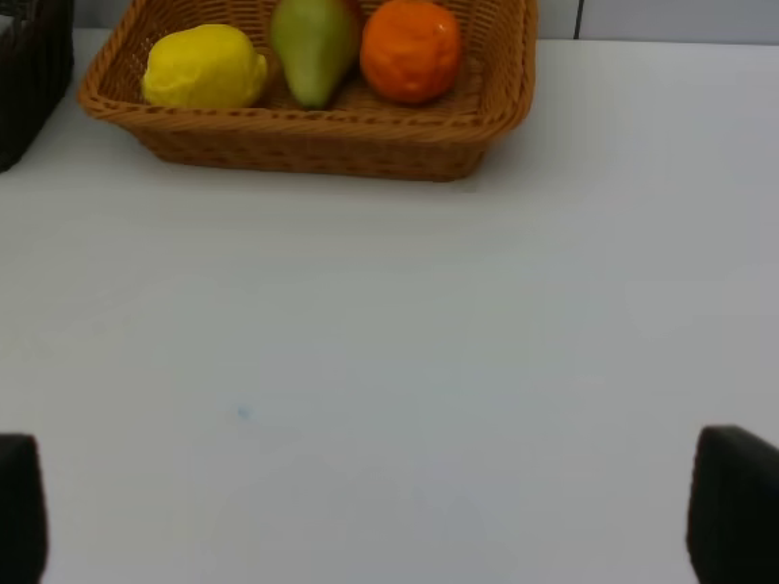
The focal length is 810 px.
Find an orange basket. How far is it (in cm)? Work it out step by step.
Pixel: (319, 152)
Opposite edges: (90, 66), (535, 76)
Apparent size = √((535 - 90)² + (76 - 66)²) = 445 px
Actual size ≈ 29.9 cm
Distance = focal length · actual size / apparent size = 810 · 29.9 / 445 = 54.4 cm
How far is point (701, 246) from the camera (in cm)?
50.2
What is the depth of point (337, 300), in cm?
49.6
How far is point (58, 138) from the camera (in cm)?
63.2
